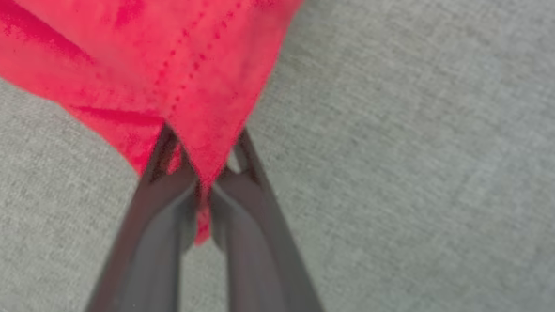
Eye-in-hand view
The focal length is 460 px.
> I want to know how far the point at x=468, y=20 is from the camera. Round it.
0.14 meters.
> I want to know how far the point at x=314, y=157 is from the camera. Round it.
0.15 meters.
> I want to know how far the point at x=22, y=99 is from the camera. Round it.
0.14 meters.
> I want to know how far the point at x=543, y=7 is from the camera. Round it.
0.14 meters.
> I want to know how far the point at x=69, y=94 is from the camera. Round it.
0.13 meters.
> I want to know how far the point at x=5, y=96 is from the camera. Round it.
0.14 meters.
